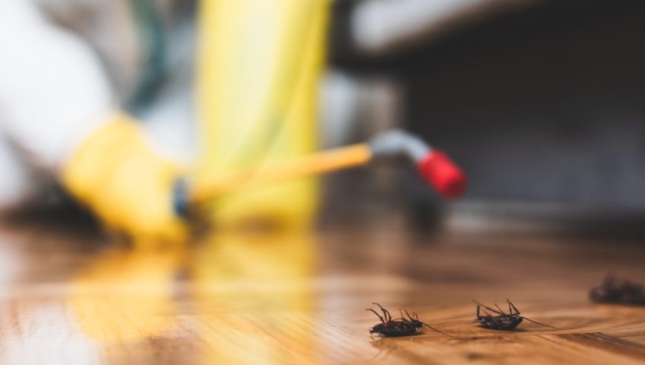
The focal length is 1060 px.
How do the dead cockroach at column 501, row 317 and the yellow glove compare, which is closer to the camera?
The dead cockroach
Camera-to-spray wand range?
94.3 centimeters
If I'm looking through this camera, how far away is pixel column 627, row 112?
98.6 centimeters
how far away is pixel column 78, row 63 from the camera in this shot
113.7 centimeters
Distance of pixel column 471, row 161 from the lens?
121.2 centimeters
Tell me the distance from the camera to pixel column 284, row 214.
116.3 centimeters
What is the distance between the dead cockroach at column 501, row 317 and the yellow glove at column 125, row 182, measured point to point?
53.9 centimeters
